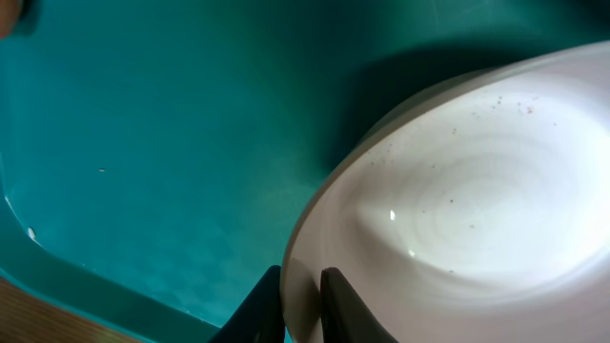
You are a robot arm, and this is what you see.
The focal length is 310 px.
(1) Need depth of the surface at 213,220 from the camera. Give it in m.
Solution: Roughly 0.13m
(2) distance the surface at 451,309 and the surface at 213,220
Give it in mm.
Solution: Roughly 105mm
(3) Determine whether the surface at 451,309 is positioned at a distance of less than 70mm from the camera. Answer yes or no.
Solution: No
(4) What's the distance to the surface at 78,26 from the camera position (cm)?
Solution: Roughly 10cm
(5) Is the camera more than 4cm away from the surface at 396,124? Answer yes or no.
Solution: Yes
